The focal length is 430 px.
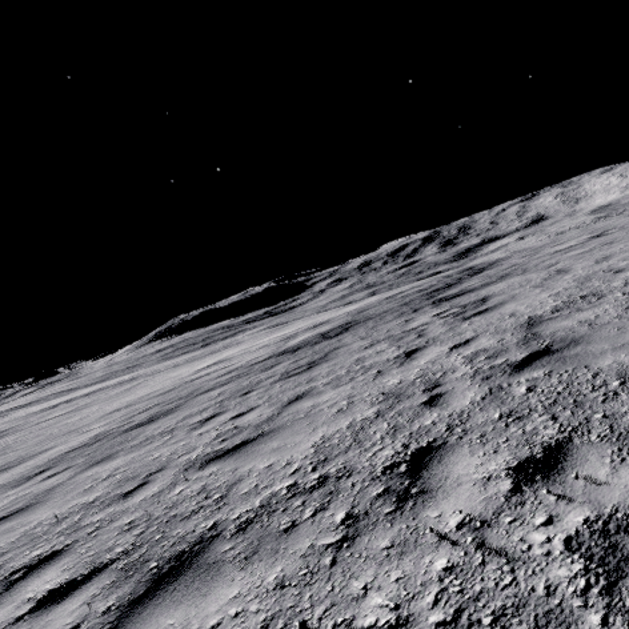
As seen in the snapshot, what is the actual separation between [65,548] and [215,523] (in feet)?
6.57

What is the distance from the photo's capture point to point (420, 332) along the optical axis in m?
9.29

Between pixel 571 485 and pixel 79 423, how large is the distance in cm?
1705

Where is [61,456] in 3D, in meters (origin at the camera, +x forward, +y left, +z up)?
(10.78, 5.92, -3.38)

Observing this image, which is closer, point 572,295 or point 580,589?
point 580,589

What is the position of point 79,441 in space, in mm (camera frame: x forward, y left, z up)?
(12083, 6201, -3409)

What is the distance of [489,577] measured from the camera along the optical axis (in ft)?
7.25

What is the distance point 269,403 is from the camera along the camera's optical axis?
7984 mm

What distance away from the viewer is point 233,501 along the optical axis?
4367mm

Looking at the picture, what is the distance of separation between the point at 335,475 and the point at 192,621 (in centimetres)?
162

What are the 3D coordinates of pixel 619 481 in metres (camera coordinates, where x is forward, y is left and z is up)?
(2.48, -1.89, -1.04)

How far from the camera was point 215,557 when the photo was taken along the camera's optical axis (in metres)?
3.49

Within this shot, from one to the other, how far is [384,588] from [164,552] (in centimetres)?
231

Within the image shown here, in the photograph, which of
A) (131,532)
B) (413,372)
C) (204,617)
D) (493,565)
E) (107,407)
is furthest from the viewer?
(107,407)

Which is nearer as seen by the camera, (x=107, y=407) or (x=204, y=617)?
(x=204, y=617)

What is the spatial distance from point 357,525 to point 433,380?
2895 mm

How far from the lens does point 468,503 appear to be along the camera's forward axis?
2.87m

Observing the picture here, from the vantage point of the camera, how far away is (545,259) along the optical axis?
1427 cm

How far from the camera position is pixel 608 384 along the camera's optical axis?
3.69 metres

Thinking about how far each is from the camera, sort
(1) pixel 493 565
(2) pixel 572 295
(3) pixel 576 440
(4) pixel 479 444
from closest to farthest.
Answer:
1. (1) pixel 493 565
2. (3) pixel 576 440
3. (4) pixel 479 444
4. (2) pixel 572 295

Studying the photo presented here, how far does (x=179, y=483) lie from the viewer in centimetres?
553

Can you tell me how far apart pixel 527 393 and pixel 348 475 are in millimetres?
1970

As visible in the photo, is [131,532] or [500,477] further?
[131,532]
